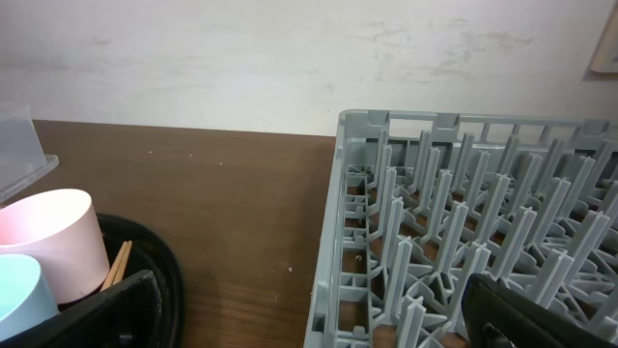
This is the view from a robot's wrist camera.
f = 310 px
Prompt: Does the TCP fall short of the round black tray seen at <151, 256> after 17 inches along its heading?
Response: no

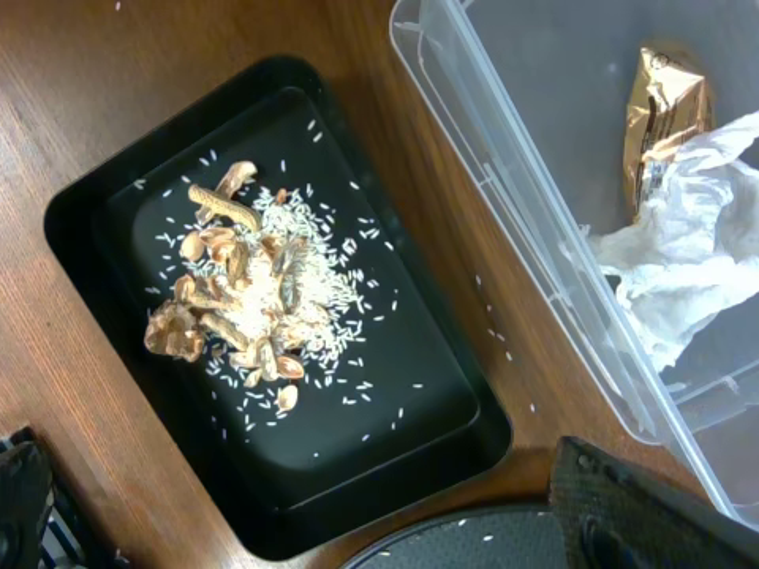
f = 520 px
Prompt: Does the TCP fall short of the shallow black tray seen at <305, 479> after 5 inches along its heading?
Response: yes

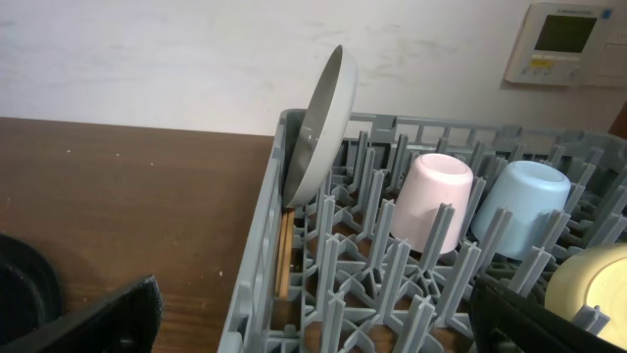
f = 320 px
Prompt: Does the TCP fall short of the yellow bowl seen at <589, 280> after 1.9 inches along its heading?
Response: yes

